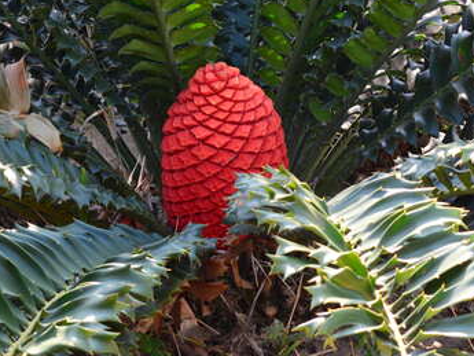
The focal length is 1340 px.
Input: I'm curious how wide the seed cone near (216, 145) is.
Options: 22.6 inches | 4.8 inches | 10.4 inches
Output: 10.4 inches
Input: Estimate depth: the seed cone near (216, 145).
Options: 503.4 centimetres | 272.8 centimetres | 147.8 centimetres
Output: 272.8 centimetres
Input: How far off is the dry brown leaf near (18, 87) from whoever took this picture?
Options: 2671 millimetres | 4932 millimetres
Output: 2671 millimetres
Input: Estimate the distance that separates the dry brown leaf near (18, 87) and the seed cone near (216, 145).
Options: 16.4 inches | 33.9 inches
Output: 16.4 inches
